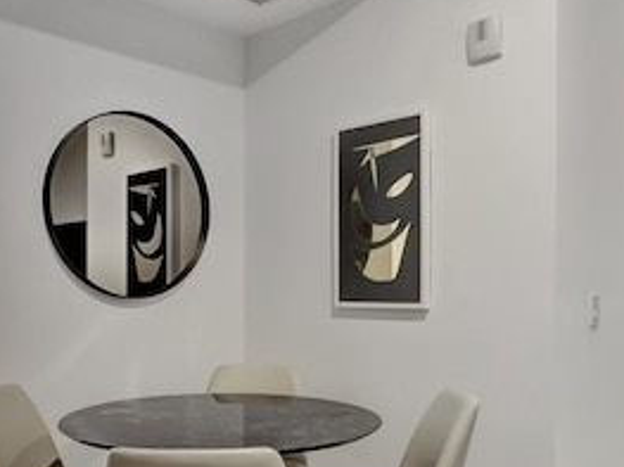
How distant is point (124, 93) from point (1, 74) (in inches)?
22.6

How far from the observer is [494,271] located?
8.46ft

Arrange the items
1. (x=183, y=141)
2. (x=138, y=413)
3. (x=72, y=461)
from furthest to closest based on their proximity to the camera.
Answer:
(x=183, y=141) > (x=72, y=461) > (x=138, y=413)

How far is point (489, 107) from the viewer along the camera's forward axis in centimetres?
264

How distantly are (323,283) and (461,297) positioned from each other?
0.73 meters

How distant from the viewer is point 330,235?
314 cm

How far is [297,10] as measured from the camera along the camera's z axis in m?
3.32

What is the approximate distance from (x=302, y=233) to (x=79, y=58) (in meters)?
1.25

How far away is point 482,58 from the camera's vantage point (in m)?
2.66

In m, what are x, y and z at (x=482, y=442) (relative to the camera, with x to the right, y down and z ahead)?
(0.65, 0.80, 2.53)

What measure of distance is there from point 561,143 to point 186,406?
1.64 metres

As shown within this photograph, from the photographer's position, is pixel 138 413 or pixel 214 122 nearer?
pixel 138 413

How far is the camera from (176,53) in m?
3.34

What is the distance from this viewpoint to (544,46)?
2.52 meters

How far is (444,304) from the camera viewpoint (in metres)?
2.71

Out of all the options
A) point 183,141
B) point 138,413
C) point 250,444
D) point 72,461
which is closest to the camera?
point 250,444

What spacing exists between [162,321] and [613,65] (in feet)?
7.29

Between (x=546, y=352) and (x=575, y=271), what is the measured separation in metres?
0.35

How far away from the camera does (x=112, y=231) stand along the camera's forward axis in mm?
2998

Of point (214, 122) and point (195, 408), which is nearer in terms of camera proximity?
point (195, 408)

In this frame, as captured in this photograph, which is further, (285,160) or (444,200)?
(285,160)

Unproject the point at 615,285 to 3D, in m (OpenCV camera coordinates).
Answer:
(1.25, 0.23, 2.87)

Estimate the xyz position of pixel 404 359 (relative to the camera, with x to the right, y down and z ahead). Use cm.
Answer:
(38, 54, 282)
